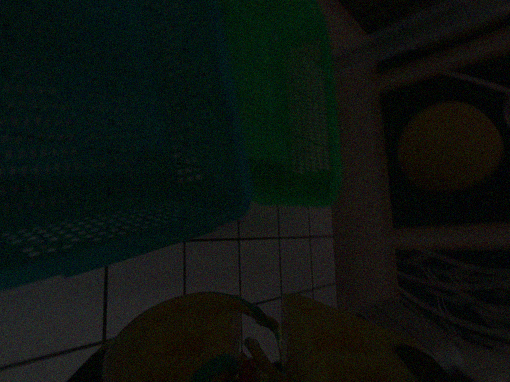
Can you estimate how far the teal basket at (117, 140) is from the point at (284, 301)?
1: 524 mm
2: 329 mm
2
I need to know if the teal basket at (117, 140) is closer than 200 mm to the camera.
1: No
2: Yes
1
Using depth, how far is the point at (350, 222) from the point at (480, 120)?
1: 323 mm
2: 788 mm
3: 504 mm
1
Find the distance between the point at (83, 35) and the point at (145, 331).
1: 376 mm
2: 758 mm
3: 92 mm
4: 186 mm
1
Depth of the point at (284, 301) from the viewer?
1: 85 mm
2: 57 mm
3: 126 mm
1
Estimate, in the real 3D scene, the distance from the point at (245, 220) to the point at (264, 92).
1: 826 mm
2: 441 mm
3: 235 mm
3
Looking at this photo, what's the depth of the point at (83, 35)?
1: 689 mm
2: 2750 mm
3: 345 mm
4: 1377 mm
3
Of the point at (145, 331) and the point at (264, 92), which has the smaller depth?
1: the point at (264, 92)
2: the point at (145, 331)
2
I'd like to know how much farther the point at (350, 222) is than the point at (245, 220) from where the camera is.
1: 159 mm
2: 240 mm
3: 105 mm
2
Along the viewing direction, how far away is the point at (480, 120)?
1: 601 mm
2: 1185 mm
1
